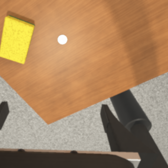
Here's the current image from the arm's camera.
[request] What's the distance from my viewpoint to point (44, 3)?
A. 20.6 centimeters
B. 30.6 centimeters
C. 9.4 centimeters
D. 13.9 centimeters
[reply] B
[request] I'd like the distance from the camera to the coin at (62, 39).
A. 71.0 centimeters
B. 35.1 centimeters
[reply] B
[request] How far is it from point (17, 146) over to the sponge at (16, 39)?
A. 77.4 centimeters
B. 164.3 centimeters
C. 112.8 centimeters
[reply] B
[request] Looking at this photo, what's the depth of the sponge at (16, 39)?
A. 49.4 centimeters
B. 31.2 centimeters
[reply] B
